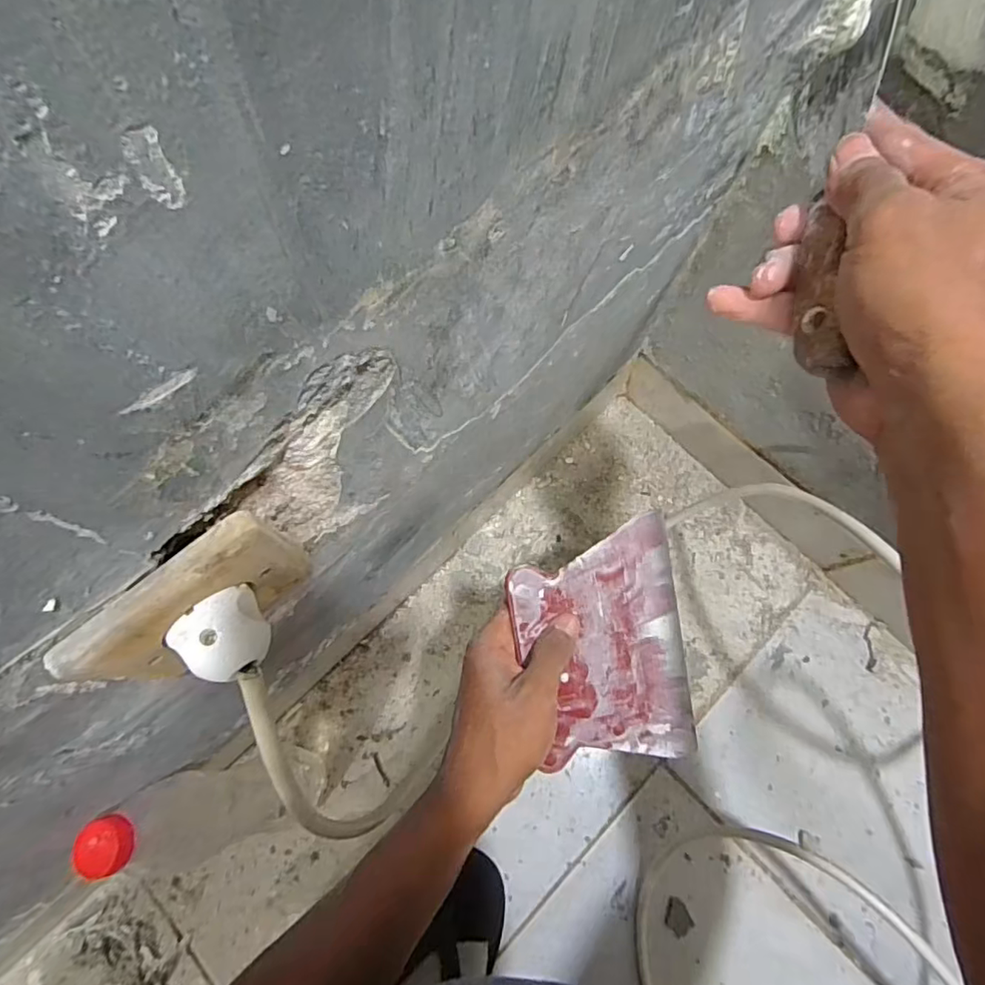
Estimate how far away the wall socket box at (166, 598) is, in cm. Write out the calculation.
Edges: (66, 682), (275, 529)
Real size ≈ 10.2 cm
Size in pixels = √((275 − 66)² + (682 − 529)²) = 259 px
Focal length ≈ 570 px
Distance from the camera = focal length × real size ÷ size in pixels = 570 × 10.2 ÷ 259 = 22.4 cm
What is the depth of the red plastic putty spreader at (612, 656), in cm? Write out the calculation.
Edges: (637, 516), (673, 759)
Real size ≈ 16.8 cm
Size in pixels = √((673 − 637)² + (759 − 516)²) = 246 px
Distance from the camera = focal length × real size ÷ size in pixels = 570 × 16.8 ÷ 246 = 38.9 cm
